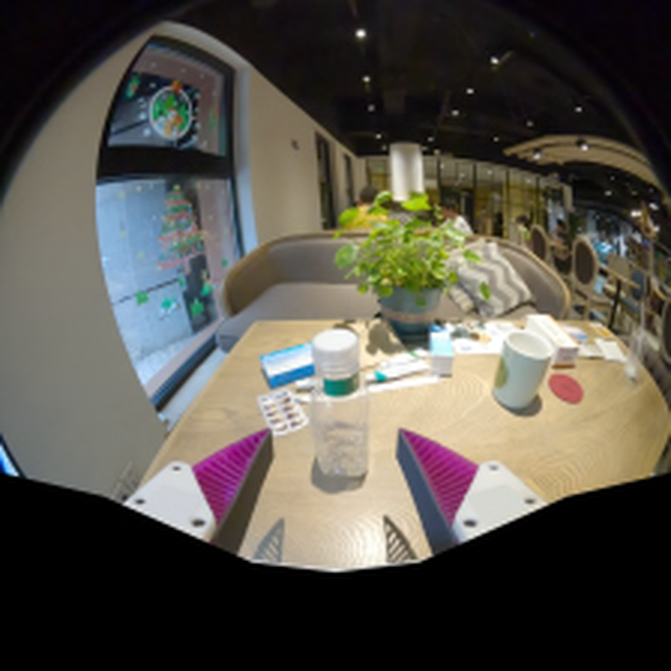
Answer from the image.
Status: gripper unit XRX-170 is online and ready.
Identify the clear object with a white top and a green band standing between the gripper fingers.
It is a transparent plastic bottle with a white cap.
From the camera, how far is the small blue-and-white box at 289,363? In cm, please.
Roughly 43.3 cm
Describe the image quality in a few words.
Slightly blurry, with fisheye distortion
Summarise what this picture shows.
A gripper with purple-lined fingers reaches towards a clear bottle on a wooden table that also holds a mug, small boxes and a potted plant, in a café-like room with a sofa.
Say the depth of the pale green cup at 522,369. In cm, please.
Roughly 29.1 cm
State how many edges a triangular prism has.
A triangular prism has nine edges.
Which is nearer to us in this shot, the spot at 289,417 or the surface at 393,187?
The spot at 289,417
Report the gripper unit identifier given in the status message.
XRX-170
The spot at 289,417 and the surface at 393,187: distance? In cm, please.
Roughly 519.1 cm
